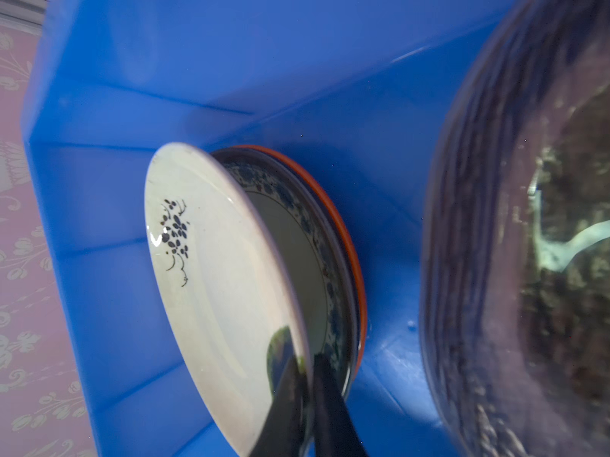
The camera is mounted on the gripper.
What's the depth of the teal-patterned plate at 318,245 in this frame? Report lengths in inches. Roughly 4 in.
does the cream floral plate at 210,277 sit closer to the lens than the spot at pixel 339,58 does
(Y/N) N
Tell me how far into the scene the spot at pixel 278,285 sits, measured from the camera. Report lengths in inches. The camera is 3 in from the spot at pixel 278,285.
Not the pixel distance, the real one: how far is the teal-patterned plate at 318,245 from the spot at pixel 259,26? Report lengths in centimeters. Close to 7 cm.
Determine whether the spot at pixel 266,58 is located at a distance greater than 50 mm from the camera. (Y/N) Y
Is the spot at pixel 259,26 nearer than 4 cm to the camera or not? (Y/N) N
